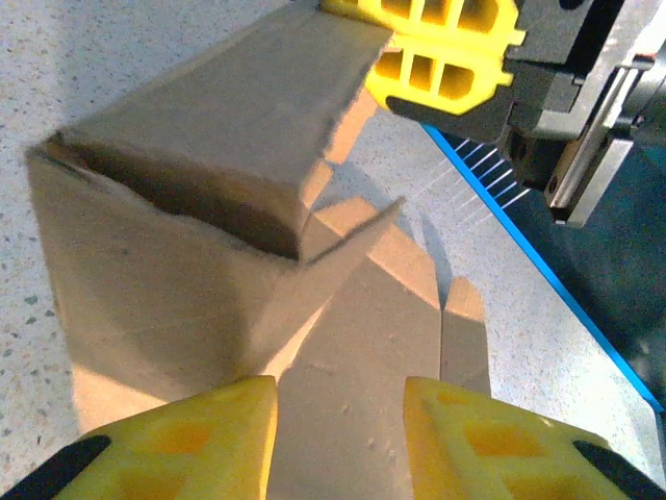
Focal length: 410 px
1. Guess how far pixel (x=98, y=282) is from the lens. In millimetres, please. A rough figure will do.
62 mm.
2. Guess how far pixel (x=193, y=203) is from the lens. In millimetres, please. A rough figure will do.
56 mm.
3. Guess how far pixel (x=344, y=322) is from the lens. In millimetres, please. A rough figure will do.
266 mm.
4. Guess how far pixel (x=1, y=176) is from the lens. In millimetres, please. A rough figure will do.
183 mm.
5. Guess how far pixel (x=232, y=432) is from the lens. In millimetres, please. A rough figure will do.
66 mm.
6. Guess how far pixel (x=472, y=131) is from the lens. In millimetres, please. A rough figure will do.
125 mm.
